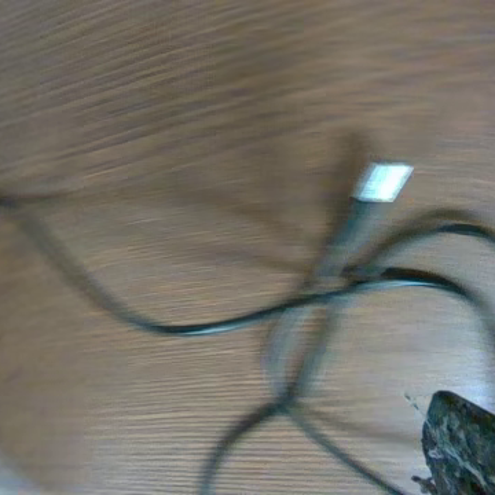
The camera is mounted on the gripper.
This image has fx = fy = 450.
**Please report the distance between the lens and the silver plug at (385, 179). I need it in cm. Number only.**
15

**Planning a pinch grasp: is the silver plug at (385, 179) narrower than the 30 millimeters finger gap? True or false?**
true

